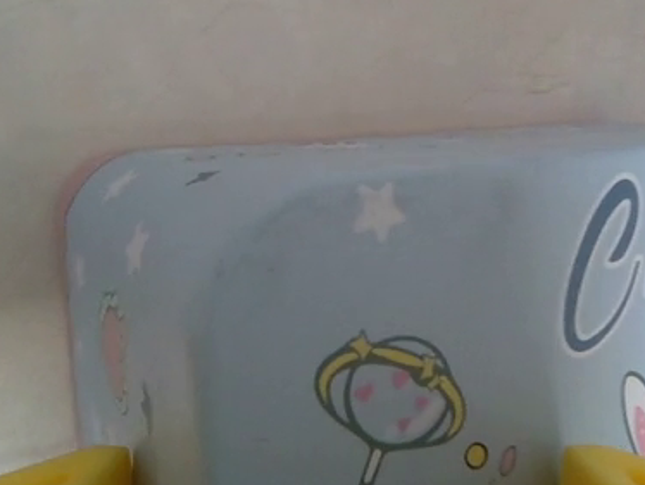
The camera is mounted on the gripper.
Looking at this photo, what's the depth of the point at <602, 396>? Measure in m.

~0.098m

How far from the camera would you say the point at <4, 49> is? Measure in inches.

~4.5in

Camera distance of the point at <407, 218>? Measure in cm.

~7.7cm

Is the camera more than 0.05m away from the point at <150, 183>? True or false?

True

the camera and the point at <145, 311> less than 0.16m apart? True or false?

True

